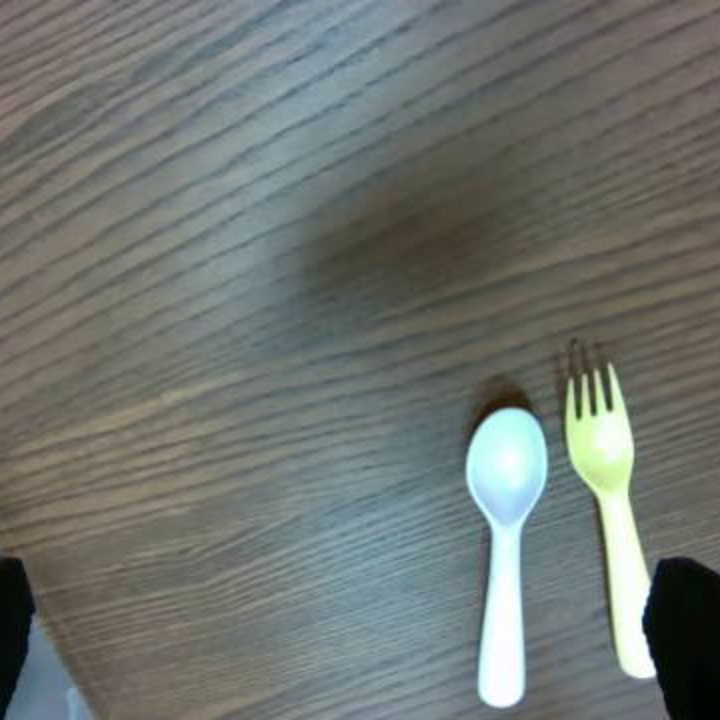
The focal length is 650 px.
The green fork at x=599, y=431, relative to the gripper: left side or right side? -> right
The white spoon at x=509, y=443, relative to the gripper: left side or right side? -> right
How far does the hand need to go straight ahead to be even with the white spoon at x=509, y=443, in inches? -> 5.9 inches
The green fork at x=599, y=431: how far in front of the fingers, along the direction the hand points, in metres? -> 0.151 metres
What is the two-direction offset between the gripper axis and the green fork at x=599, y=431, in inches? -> right 4.2 inches; down 2.5 inches
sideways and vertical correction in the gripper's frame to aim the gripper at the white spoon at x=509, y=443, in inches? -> right 2.8 inches; down 2.6 inches
